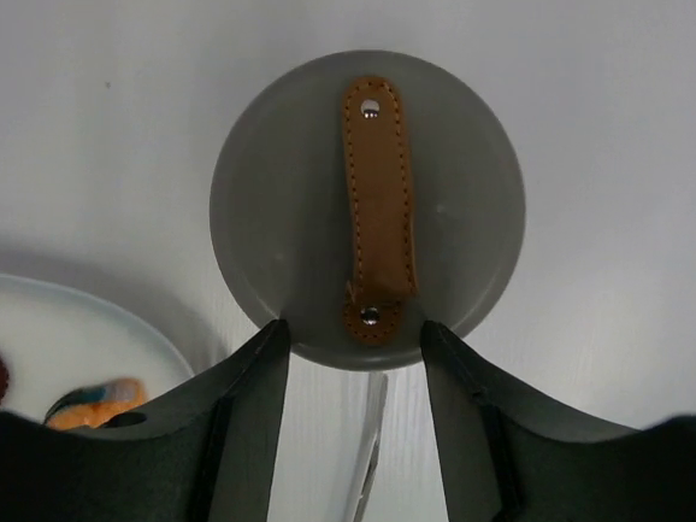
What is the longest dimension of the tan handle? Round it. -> 8 centimetres
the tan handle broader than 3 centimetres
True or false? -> false
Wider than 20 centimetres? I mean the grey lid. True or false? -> false
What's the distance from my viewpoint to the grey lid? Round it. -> 14 centimetres
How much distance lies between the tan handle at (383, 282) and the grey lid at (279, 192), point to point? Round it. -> 4 centimetres
